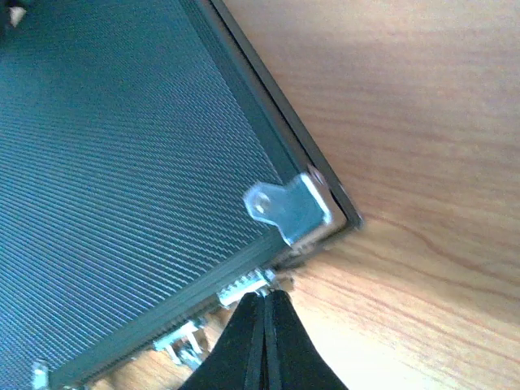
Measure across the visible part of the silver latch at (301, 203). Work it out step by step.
Physical size ~ 2.1 cm
Opposite edges: (268, 223), (328, 189)
Size in pixels = sqrt((328 - 268)**2 + (223 - 189)**2) = 69 px
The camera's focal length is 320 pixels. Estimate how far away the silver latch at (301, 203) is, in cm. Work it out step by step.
Distance = focal length * physical size / size in pixels = 320 * 2.1 / 69 = 9.7 cm
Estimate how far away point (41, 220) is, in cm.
15.0
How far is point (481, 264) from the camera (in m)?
0.121
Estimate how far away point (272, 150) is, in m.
0.099
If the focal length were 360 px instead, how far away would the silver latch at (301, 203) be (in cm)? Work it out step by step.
Distance = focal length * physical size / size in pixels = 360 * 2.1 / 69 = 11.0 cm
